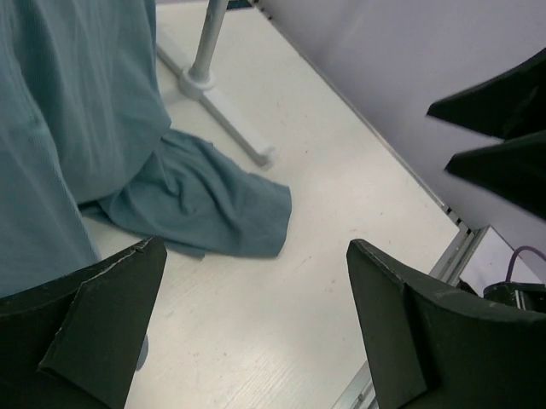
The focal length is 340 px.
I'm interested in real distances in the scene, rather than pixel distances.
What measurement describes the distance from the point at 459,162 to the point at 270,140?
398 millimetres

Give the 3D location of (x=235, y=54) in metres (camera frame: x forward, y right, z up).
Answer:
(0.653, -0.062, 0.299)

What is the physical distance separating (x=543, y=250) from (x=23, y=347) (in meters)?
0.853

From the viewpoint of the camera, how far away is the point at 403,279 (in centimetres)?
9.4

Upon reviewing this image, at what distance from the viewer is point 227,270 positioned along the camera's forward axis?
436mm

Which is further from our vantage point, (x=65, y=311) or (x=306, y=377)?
(x=306, y=377)

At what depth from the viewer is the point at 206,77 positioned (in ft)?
1.758

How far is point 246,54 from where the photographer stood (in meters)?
0.670

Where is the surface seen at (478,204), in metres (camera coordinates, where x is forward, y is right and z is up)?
(0.704, 0.449, 0.008)

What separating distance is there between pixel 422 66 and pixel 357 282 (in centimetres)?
66.2

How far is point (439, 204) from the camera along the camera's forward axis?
711 mm

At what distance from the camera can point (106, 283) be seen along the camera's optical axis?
9.8 cm

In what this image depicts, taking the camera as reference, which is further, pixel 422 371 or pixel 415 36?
pixel 415 36

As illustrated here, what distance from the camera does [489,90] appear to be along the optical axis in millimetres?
260

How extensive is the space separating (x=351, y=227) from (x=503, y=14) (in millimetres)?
426

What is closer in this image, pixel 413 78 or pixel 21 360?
pixel 21 360

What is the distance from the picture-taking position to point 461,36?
0.590 m
